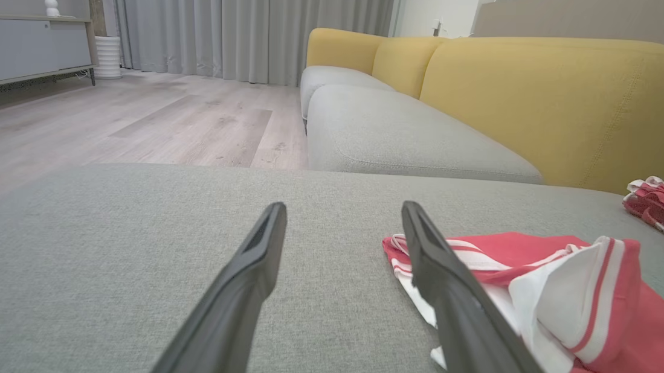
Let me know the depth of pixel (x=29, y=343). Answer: roughly 17 centimeters
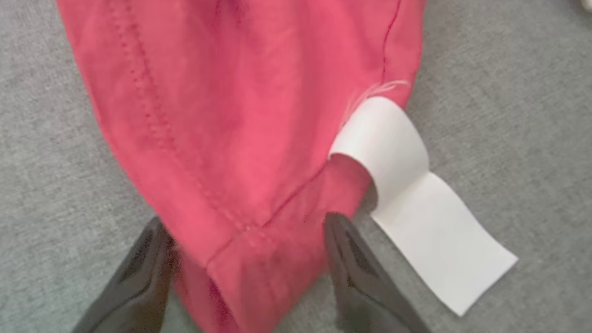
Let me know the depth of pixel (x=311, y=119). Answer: roughly 12 centimeters
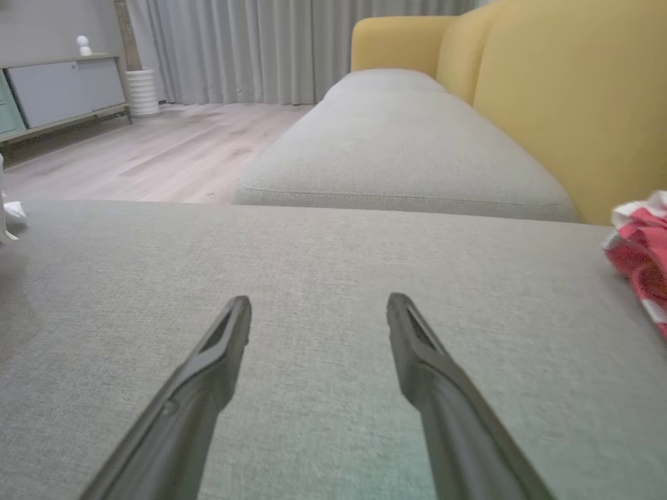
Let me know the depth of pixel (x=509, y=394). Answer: roughly 16 centimeters
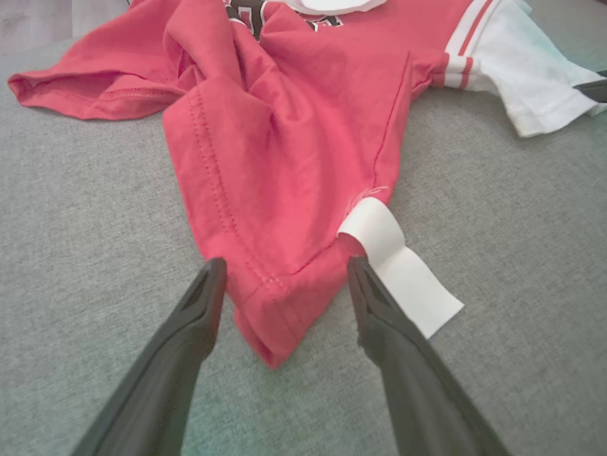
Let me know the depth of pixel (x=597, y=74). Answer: roughly 21 centimeters
